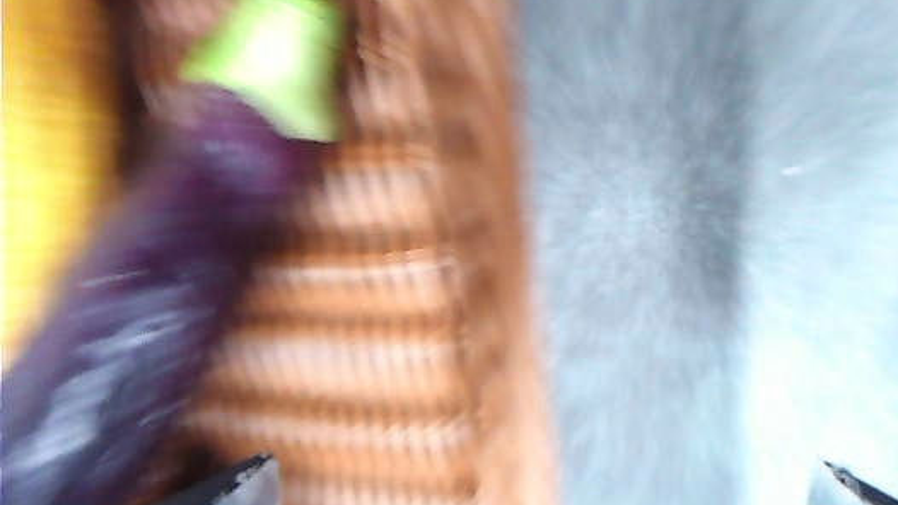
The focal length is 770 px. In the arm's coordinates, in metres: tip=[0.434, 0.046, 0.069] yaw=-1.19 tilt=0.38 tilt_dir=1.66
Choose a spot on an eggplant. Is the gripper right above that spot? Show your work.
Eggplant: pixel (122, 314)
Where the gripper would land: (637, 387)
Gap right in the image ≈ -0.087 m
Gap up in the image ≈ 0.022 m
Image right, in the arm's axes = (cos(yaw), sin(yaw)) = (cos(-1.19), sin(-1.19)) = (0.372, -0.928)
Image up, in the arm's axes = (-sin(yaw), cos(yaw)) = (0.928, 0.372)
Move = gap right * image right + gap up * image up = -0.087 * (0.372, -0.928) + 0.022 * (0.928, 0.372) = (-0.012, 0.089) m
New position = tip + move = (0.434, 0.046) + (-0.012, 0.089) = (0.422, 0.135) m
Distance to move = sqrt((-0.012)^2 + 0.089^2) = 0.090 m
Lined up (within 0.02 m)? 0.090 >= 0.02, so no
